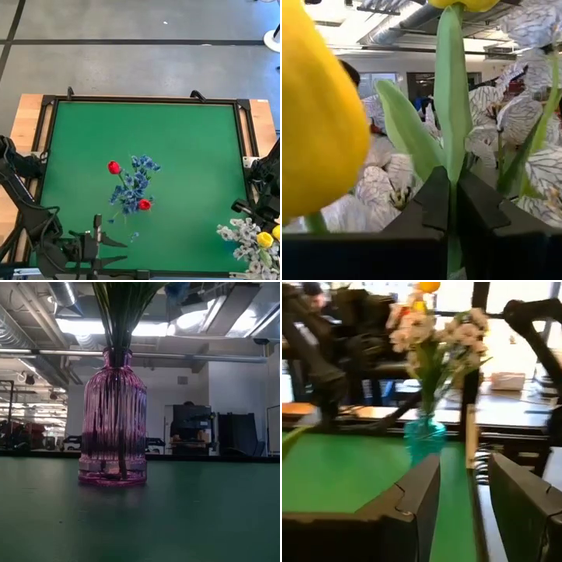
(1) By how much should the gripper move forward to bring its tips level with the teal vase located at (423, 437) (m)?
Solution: Around 0.412 meters
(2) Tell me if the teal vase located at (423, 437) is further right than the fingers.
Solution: No
